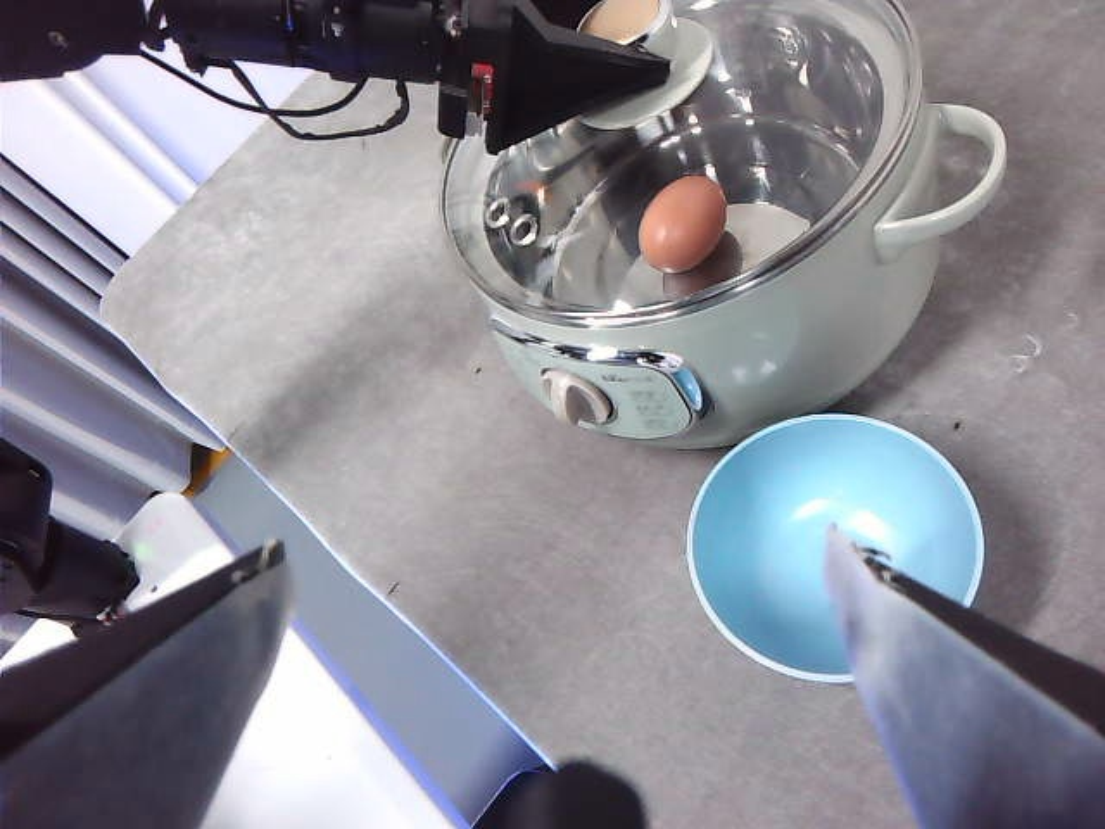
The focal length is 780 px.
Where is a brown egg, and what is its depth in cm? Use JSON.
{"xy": [682, 220], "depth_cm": 41.7}
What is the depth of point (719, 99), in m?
0.46
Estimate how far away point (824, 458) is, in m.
0.38
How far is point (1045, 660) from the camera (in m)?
0.09
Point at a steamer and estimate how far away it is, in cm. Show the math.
Location: (760, 348)
Edges: (507, 359), (922, 92)
Size in the image = sqrt((922 - 507)**2 + (359 - 92)**2) = 493 px
True size ~ 22.1 cm
Depth = focal length * true size / size in the image = 780 * 22.1 / 493 = 35.0 cm
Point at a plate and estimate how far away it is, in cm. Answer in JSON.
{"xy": [814, 520], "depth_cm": 38.5}
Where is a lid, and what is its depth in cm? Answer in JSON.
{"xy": [814, 104], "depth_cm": 42.7}
